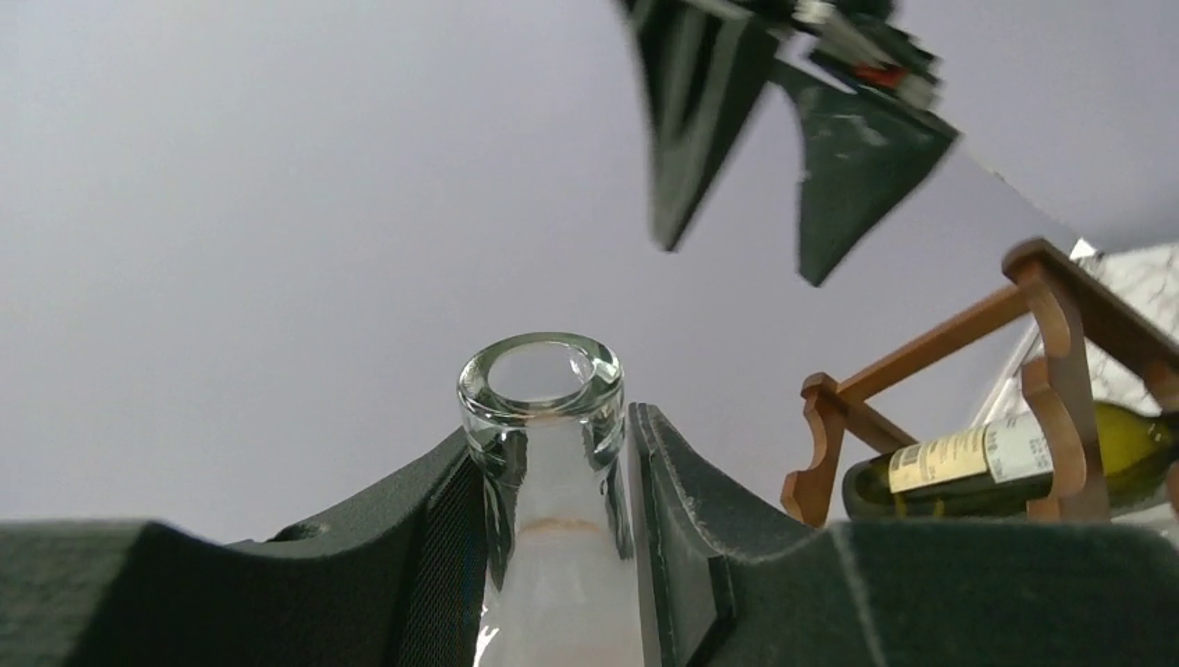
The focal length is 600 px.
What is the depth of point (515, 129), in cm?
67.2
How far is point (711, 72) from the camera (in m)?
0.197
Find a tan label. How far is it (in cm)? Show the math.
Pixel: (934, 462)
Opposite edges: (889, 471), (985, 449)
Size in pixels = √((985 - 889)² + (471 - 449)²) = 98 px
Physical size ≈ 7.4 cm
Distance from the camera = focal length × physical size / size in pixels = 600 × 7.4 / 98 = 45.3 cm
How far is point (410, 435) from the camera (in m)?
0.632
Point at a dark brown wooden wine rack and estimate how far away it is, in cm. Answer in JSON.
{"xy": [1078, 311], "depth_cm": 38.0}
